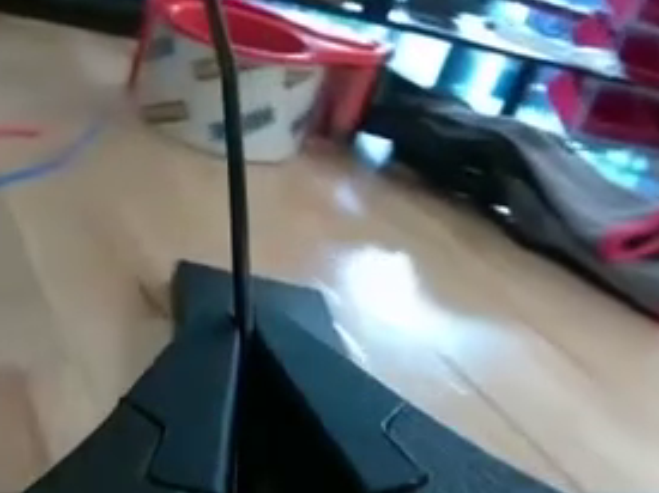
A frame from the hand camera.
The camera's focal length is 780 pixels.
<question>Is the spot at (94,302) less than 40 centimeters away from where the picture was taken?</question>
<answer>Yes.</answer>
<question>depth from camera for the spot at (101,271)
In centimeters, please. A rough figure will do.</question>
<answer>Approximately 24 centimeters.</answer>
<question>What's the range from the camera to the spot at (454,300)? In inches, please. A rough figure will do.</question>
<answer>Approximately 13 inches.</answer>
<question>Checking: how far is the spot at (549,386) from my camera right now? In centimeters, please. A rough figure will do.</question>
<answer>Approximately 29 centimeters.</answer>
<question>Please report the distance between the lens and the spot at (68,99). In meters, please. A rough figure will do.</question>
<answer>Approximately 0.37 meters.</answer>
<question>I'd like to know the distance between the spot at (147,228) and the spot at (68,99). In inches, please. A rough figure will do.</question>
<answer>Approximately 5 inches.</answer>
